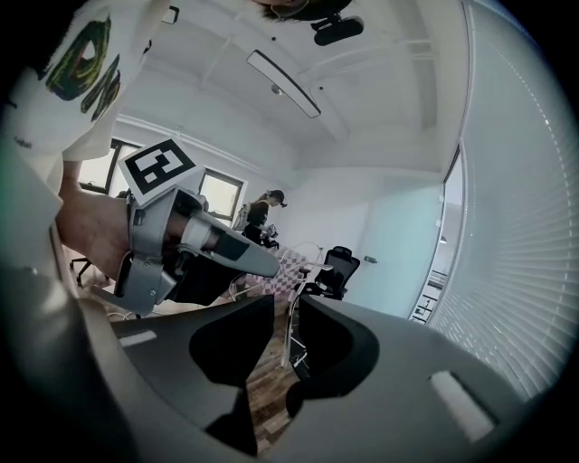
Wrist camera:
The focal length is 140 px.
<question>Who is nearer to the camera, the spot at (249, 153) or the spot at (353, 107)?</question>
<answer>The spot at (353, 107).</answer>
<question>what is distance of the spot at (182, 119) to the camera</question>
<answer>Roughly 5.4 feet.</answer>
<question>What's the distance between the spot at (380, 278) and the spot at (229, 193)?</question>
<answer>Roughly 10.9 feet.</answer>
<question>I need to know which of the spot at (229, 193) and the spot at (380, 278) is farther from the camera.</question>
<answer>The spot at (229, 193).</answer>
<question>nearer the camera? the spot at (384, 241) or the spot at (350, 140)</question>
<answer>The spot at (384, 241).</answer>
